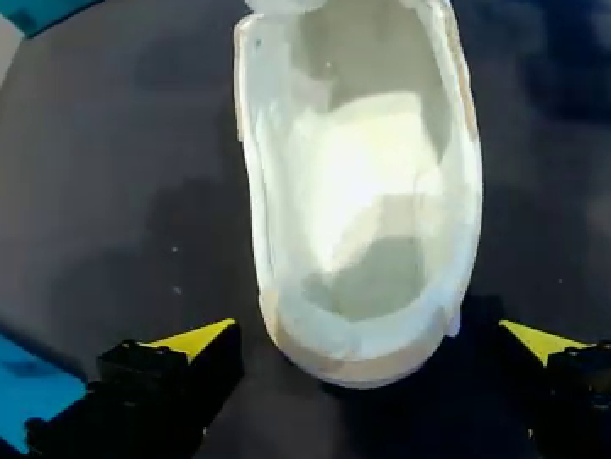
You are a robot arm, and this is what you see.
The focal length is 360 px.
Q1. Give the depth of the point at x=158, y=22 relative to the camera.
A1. 0.288 meters

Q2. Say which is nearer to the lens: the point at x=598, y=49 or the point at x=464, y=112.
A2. The point at x=464, y=112

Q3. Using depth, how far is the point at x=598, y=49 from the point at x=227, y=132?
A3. 0.292 meters

